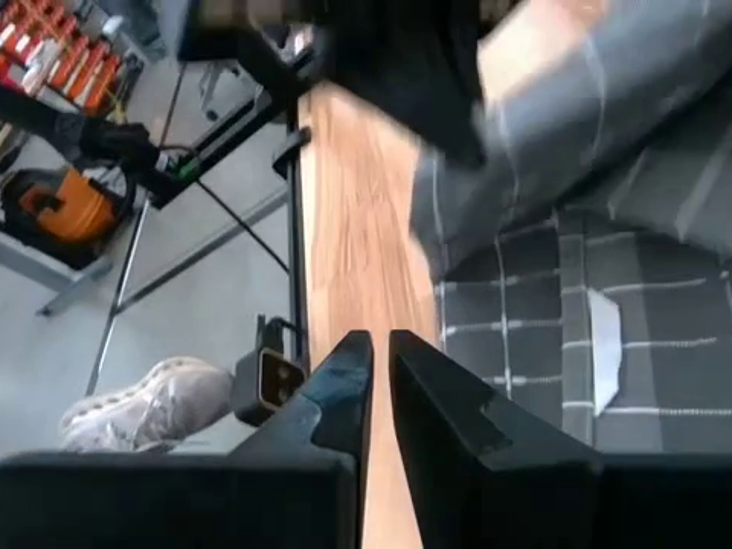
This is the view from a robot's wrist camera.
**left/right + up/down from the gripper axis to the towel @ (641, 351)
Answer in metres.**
0.132 metres right; 0.059 metres down

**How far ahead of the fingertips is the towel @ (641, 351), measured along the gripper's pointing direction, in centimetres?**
10.5 centimetres

